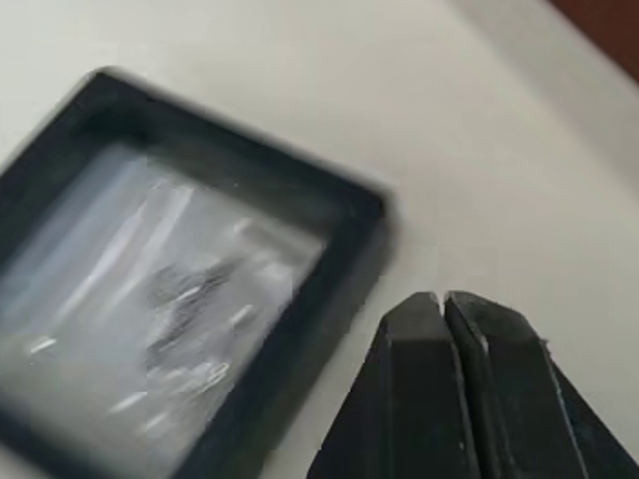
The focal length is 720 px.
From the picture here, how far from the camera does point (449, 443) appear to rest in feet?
0.204

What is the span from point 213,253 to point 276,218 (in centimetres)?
1.4

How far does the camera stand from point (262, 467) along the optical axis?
0.397 feet

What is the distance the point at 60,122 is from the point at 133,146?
0.048 ft

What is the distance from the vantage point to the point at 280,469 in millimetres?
121

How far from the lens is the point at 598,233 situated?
13.8 centimetres

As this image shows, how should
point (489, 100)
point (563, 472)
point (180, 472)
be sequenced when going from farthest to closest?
point (489, 100), point (180, 472), point (563, 472)

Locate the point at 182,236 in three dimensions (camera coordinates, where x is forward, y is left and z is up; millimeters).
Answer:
(140, 26, 0)

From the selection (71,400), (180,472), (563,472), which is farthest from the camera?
(71,400)

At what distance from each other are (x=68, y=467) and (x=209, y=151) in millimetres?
61

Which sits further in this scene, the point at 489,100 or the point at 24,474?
the point at 489,100

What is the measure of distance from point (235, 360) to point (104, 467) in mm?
27

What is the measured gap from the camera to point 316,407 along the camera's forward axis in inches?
4.97

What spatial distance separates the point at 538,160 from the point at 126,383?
9.2 centimetres

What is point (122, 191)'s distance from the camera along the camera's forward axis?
0.479ft

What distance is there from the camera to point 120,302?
13.5 cm

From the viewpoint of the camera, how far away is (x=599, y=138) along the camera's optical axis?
14.9 cm

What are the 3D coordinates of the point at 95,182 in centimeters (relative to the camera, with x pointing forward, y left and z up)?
(14.9, 4.5, 1.2)

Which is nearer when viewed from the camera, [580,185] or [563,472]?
[563,472]

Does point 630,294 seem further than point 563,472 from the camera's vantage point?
Yes

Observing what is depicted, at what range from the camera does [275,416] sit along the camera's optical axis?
0.117 metres

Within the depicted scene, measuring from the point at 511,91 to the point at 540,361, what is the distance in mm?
100

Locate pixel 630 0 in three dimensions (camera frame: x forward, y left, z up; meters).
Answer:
(0.144, -0.065, 0.050)
